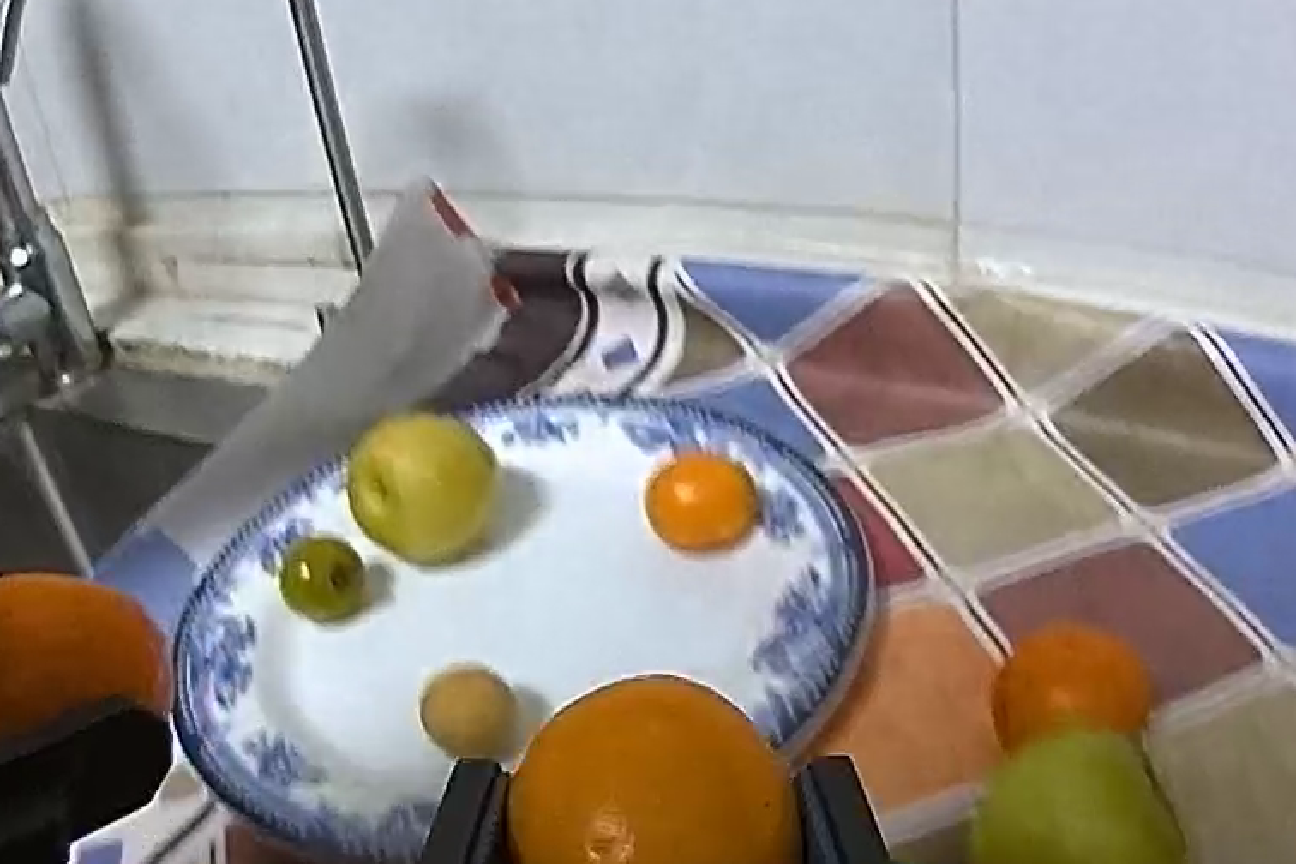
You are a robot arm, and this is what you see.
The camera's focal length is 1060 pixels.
- Trimming the picture strip by strip from its top, does the green apple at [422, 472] survive longer than the smaller orange at [1068, 672]?
- no
- Which direction, as seen by the camera, would carry the green apple toward the smaller orange at [1068, 672] rather than away from it: left or right?
- right
- If a crop box centered on the smaller orange at [1068, 672] were slid until it was centered on the green apple, would it slide right or left?
- left
